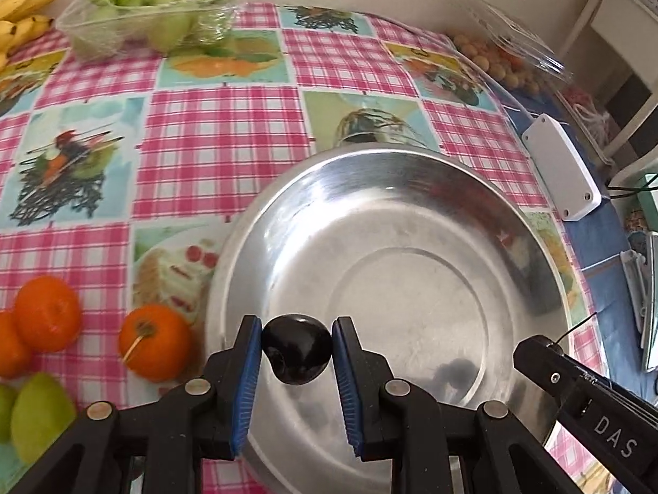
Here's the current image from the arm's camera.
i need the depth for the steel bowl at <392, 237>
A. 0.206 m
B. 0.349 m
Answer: A
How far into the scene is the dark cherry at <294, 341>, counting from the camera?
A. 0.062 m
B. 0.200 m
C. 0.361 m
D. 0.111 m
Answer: D
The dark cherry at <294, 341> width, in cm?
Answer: 2.4 cm
